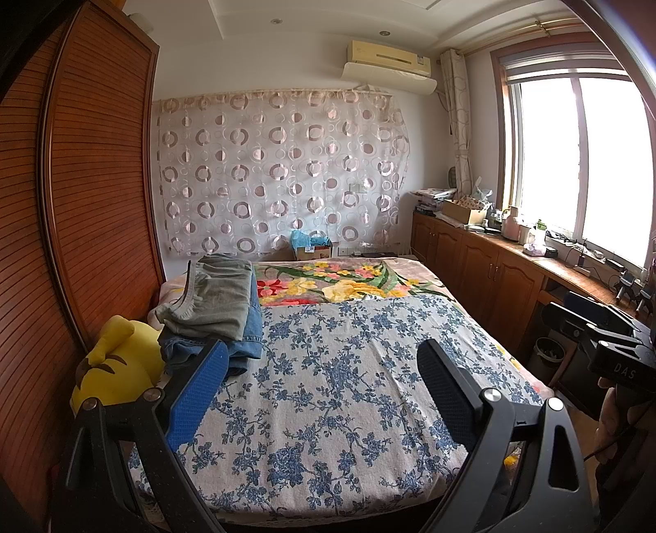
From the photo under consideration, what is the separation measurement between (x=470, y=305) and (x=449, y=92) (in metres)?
1.862

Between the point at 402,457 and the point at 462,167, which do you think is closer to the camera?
the point at 402,457

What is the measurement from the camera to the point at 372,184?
2.087 meters

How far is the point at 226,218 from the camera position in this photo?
6.611 feet

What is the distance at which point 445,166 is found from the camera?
2103 millimetres

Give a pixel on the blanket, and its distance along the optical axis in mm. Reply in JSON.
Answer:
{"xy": [353, 283], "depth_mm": 1310}

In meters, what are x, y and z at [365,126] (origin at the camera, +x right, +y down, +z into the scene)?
(0.373, -1.286, 1.881)

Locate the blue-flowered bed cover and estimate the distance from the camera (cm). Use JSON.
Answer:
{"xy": [328, 390], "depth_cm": 37.3}

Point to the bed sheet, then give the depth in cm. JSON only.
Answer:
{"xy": [349, 390], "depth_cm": 37.3}

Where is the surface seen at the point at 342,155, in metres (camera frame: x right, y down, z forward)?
(0.180, -1.015, 1.965)

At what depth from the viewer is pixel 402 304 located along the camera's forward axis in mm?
622

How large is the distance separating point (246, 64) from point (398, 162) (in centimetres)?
162.2

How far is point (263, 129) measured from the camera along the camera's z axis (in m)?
1.784

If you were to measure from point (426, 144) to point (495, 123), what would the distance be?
2.419 ft

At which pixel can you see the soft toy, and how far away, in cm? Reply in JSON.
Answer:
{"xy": [119, 369], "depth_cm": 42.6}

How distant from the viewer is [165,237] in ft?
6.502

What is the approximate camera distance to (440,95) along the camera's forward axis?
1.789 m

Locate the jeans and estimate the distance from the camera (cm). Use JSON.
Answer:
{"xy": [246, 340], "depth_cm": 39.2}

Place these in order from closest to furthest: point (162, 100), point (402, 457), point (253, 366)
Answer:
1. point (402, 457)
2. point (253, 366)
3. point (162, 100)

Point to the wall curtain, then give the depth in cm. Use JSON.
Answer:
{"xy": [283, 172], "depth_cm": 195.5}

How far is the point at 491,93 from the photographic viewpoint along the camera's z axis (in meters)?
1.300

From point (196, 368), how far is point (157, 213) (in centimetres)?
238.5

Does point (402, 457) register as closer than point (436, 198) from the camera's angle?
Yes
